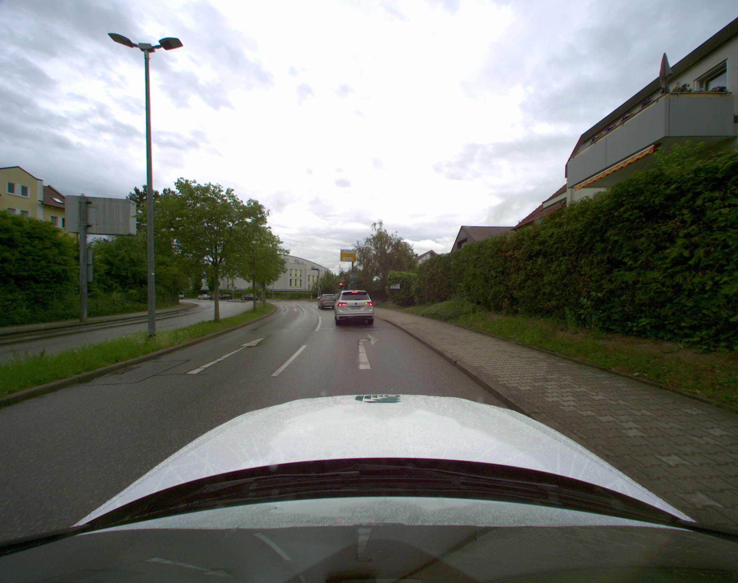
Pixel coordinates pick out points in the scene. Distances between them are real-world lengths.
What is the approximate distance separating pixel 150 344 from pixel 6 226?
14370 millimetres

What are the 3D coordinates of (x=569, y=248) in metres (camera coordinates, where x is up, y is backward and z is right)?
(0.92, -6.21, 4.40)

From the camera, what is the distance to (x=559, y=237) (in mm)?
6628

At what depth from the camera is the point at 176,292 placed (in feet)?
120

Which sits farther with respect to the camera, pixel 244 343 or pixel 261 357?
pixel 244 343

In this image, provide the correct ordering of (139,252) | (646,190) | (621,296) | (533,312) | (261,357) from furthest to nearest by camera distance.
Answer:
(139,252), (533,312), (261,357), (621,296), (646,190)

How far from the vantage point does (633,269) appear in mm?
4764

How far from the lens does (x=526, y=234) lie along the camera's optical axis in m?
7.88

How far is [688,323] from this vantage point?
13.7 feet

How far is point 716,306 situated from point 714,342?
20.7 inches

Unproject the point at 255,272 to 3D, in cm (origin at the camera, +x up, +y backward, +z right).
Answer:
(120, -1859, -797)

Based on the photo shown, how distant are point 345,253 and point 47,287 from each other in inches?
983

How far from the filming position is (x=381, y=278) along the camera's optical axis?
3358 cm

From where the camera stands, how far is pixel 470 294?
1293 centimetres

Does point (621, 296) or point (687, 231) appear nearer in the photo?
point (687, 231)

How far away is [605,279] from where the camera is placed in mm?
5398

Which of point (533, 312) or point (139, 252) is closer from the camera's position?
point (533, 312)

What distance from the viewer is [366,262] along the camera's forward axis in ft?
109

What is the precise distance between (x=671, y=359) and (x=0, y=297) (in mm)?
24246

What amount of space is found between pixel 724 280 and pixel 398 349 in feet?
18.8

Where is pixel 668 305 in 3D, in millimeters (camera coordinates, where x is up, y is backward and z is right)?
(-237, -4326, 4603)

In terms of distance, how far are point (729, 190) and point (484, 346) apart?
461 centimetres

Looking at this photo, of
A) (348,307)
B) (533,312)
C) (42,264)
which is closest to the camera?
(533,312)
